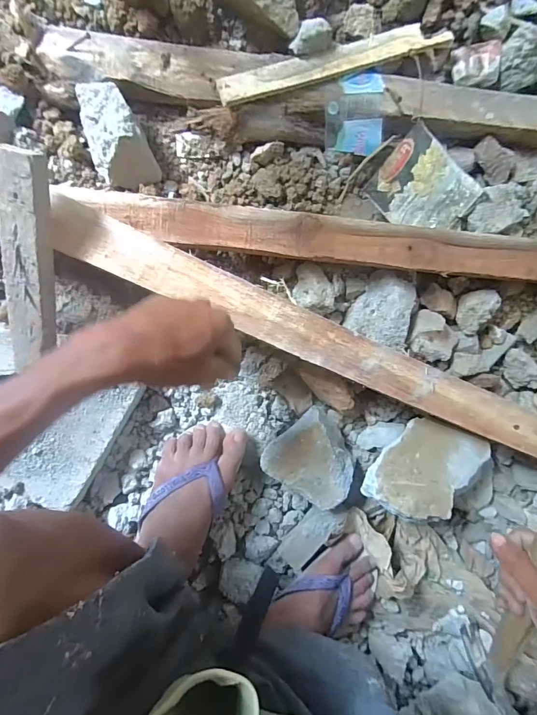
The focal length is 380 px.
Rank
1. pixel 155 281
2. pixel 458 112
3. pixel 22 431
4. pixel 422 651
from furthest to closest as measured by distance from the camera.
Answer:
1. pixel 422 651
2. pixel 458 112
3. pixel 155 281
4. pixel 22 431

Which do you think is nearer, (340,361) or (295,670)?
(295,670)

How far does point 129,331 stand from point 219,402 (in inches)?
10.97

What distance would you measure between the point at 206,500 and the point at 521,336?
504mm

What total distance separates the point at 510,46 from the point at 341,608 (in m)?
0.783

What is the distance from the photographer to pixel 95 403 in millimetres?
479

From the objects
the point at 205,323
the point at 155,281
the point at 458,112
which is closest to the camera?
the point at 205,323

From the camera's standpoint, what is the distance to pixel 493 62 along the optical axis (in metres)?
0.503

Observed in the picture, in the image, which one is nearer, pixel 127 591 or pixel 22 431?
pixel 127 591

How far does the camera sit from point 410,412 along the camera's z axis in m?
0.558

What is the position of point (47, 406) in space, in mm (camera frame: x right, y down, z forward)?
(-149, 33, 257)

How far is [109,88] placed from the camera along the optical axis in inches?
17.77

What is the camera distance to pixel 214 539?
54.2 cm

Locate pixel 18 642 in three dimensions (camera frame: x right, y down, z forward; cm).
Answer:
(-8.1, 9.2, 12.2)

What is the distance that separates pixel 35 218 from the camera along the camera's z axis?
0.359 m

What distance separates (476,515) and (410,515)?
0.209 meters

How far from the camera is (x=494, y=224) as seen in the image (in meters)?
0.523

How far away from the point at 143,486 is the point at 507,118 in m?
0.696

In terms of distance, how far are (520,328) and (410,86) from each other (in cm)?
36.9

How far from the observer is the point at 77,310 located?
476 mm

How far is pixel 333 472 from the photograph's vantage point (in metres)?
0.504

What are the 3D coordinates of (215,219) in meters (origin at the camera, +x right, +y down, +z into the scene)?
(-0.064, -0.164, 0.453)

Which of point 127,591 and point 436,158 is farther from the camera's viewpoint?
point 436,158
